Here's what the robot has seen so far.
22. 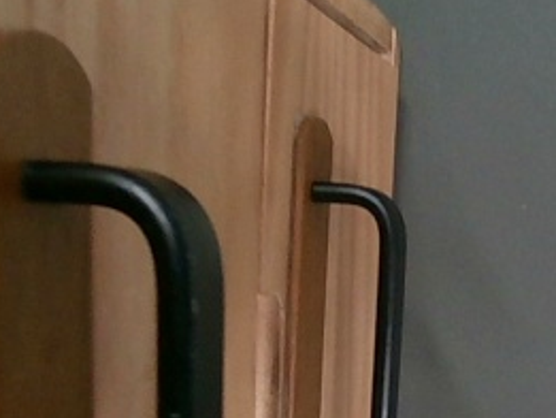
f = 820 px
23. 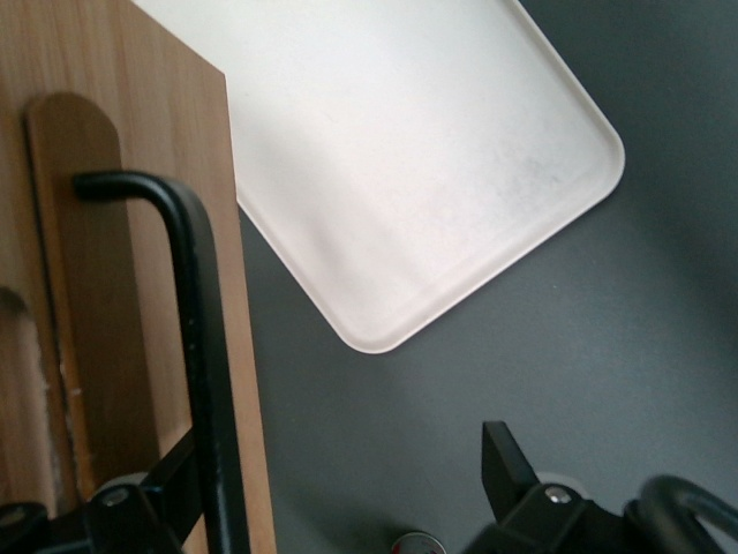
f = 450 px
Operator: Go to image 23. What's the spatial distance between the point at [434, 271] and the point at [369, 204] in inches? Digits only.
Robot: 3.1
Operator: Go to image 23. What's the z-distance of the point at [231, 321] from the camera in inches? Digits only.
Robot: 8.1
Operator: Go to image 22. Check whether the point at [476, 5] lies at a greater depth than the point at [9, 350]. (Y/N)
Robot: Y
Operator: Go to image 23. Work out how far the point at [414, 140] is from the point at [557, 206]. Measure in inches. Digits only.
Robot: 4.9
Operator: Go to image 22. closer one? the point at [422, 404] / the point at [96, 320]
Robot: point at [96, 320]
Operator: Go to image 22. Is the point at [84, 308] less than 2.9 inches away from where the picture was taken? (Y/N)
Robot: N
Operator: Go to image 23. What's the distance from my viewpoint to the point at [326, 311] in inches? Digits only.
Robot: 15.3
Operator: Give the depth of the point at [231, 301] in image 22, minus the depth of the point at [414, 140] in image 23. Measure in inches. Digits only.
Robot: -5.2
